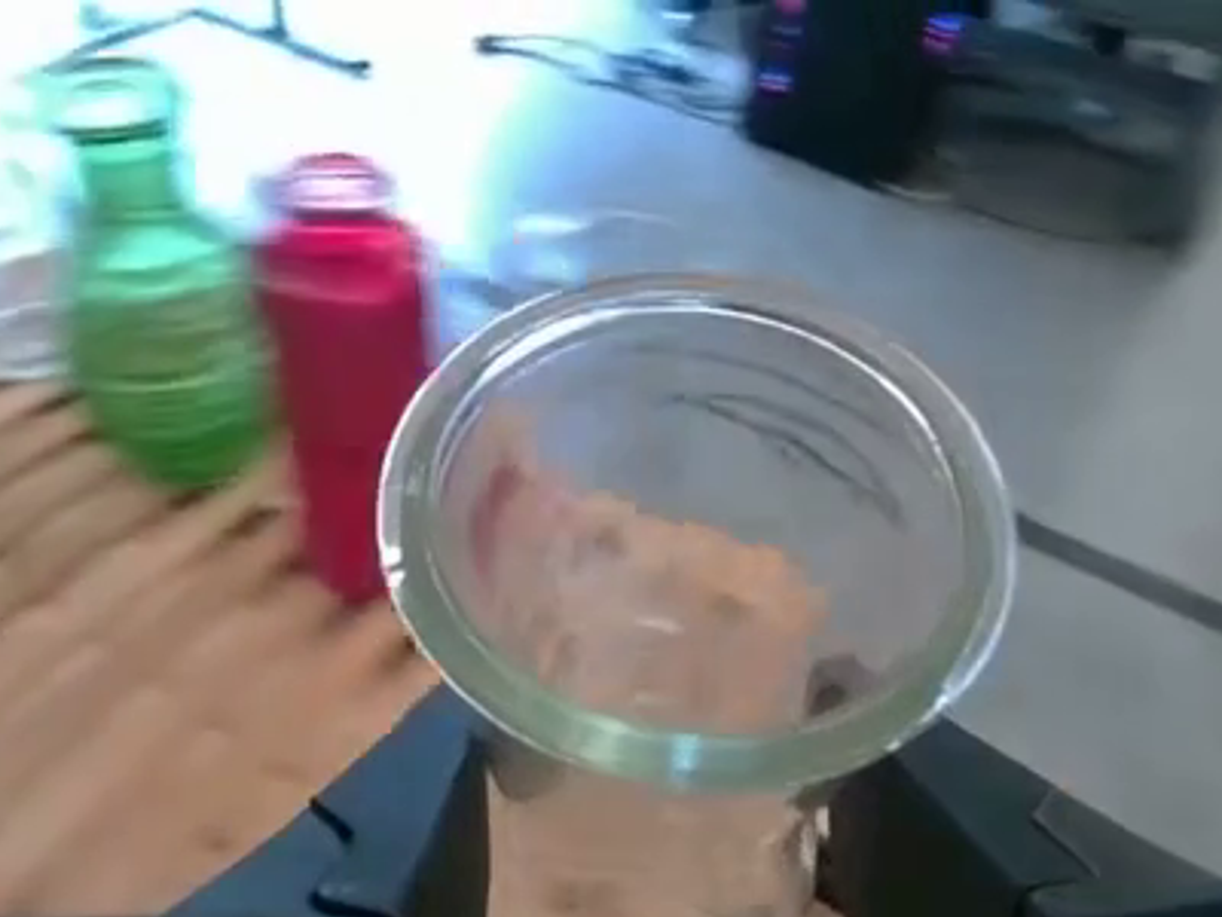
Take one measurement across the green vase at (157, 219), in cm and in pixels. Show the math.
True size ≈ 13.6 cm
Edge pixels: (147, 61), (176, 485)
Size in the image = sqrt((176 - 147)^2 + (485 - 61)^2) = 425 px
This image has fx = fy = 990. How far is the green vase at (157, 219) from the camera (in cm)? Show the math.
Distance = focal length * true size / size in the image = 990 * 13.6 / 425 = 31.7 cm
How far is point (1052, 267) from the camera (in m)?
2.52
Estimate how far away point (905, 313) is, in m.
2.34
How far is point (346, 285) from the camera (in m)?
0.25
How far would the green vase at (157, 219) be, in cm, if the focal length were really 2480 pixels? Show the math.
Distance = focal length * true size / size in the image = 2480 * 13.6 / 425 = 79.4 cm
